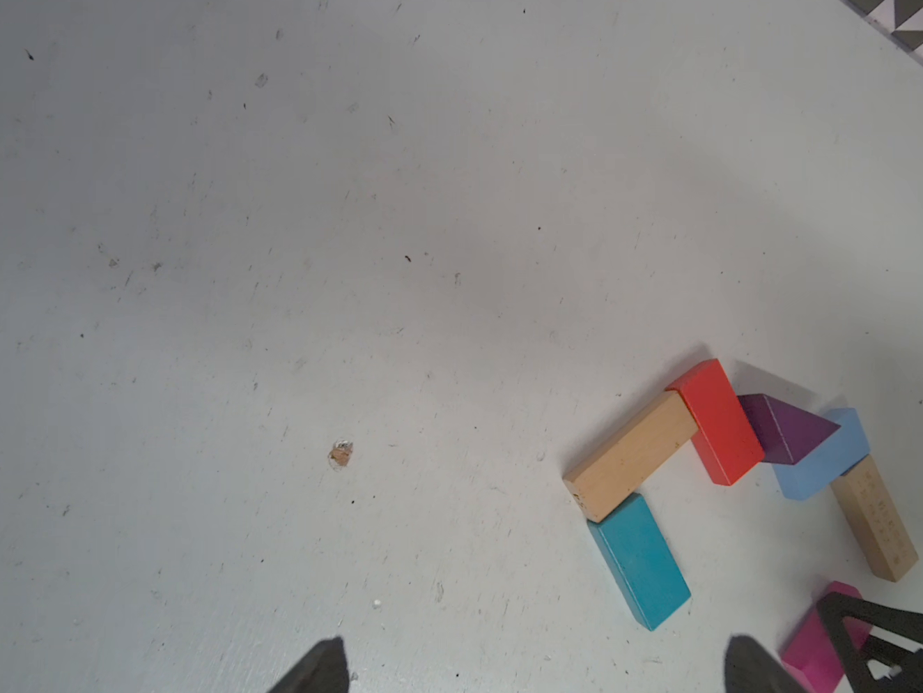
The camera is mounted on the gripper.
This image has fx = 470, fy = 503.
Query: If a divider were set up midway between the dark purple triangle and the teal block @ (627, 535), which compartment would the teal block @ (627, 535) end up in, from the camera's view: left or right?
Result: Left.
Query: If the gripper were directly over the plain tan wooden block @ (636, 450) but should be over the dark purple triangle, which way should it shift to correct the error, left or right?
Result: Right.
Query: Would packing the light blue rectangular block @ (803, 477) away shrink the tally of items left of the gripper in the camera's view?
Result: No.
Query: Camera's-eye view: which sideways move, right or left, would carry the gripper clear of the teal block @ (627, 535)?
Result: Left.
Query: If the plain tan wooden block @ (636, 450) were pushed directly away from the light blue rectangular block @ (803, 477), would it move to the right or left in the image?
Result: Left.
